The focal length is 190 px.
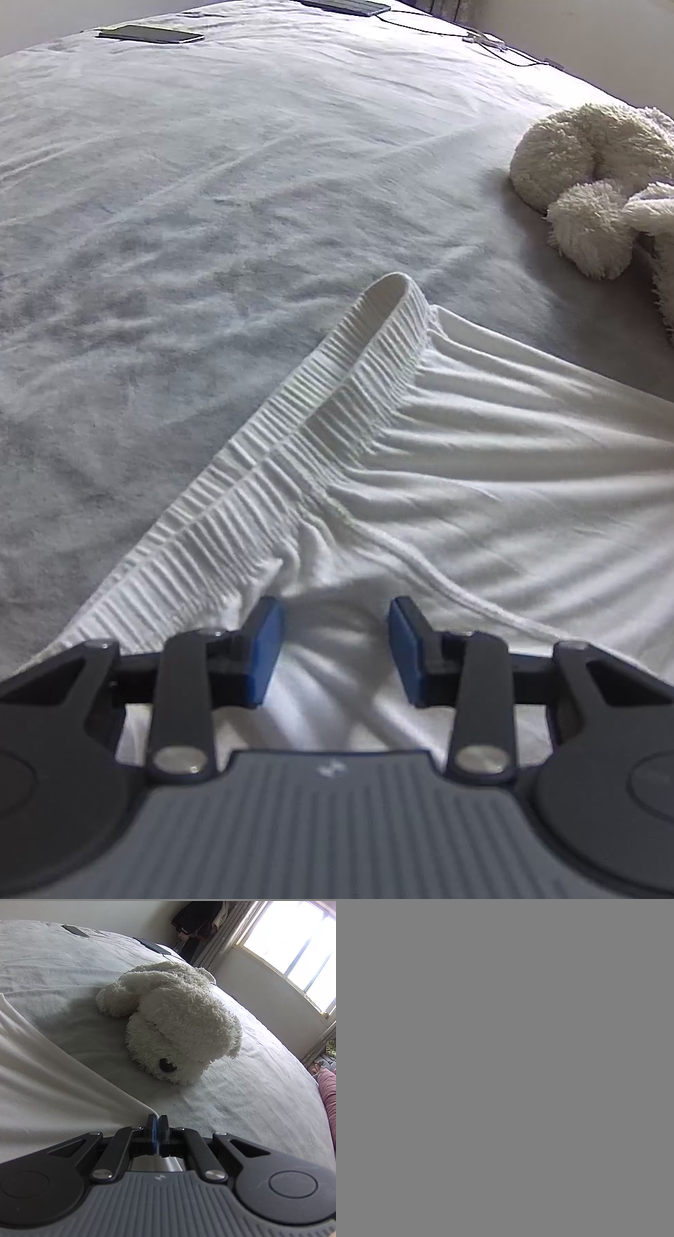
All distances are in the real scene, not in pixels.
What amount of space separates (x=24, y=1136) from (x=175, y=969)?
1.082 ft

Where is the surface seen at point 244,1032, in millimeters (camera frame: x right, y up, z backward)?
(266, 126, -620)

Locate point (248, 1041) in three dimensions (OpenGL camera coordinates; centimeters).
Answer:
(25.4, 8.8, -56.5)

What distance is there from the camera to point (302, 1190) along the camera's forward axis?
4.0 cm

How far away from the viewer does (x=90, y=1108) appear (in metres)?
0.151

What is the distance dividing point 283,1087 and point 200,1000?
423 millimetres

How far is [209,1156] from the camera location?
0.225ft

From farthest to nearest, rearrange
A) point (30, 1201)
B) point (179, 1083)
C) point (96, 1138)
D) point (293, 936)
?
point (293, 936) > point (179, 1083) > point (96, 1138) > point (30, 1201)

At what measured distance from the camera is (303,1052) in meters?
1.714

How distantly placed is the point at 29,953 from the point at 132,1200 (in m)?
0.495

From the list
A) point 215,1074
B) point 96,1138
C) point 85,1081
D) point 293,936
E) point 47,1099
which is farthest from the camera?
point 293,936

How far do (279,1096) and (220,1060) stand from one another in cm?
19.7

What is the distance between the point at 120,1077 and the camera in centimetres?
19.9

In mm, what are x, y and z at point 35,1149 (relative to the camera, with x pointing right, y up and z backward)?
(-91, -56, -101)

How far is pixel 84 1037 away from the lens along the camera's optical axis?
0.210m

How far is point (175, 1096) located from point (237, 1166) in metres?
0.165

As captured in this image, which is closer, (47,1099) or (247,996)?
(47,1099)

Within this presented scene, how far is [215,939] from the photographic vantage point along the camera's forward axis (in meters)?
1.819

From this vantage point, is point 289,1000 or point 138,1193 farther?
point 289,1000

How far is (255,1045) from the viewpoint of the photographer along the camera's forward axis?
1.893 ft

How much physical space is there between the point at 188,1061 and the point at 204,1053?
21 millimetres

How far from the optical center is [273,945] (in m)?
1.697

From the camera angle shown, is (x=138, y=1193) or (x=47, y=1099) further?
(x=47, y=1099)
